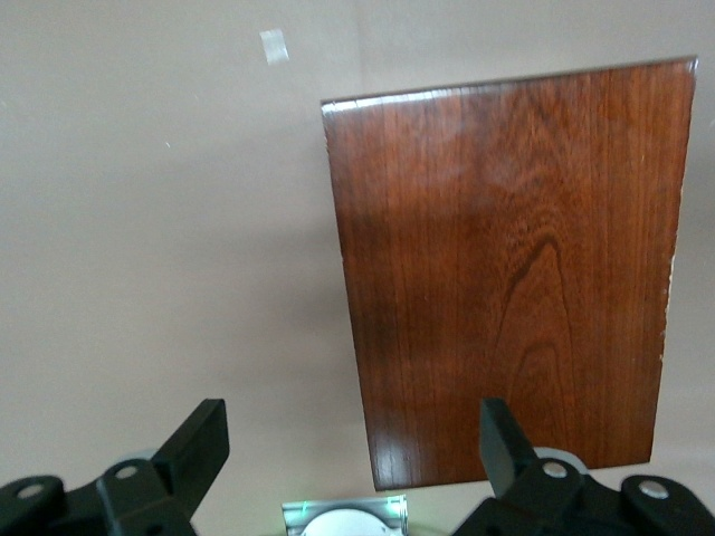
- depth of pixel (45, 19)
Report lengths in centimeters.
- 46.1 cm
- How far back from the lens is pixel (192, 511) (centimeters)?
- 12.4 cm
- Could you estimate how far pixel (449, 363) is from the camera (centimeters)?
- 35.7 cm
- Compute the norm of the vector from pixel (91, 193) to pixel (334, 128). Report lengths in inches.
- 14.9 in
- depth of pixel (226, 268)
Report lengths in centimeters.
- 55.0 cm
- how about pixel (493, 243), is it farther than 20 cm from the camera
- yep
